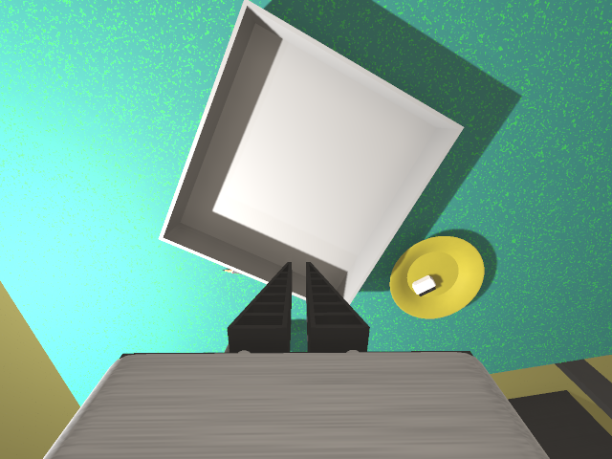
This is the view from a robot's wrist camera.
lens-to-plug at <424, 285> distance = 0.51 m
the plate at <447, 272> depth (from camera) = 0.52 m
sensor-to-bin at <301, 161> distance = 0.45 m
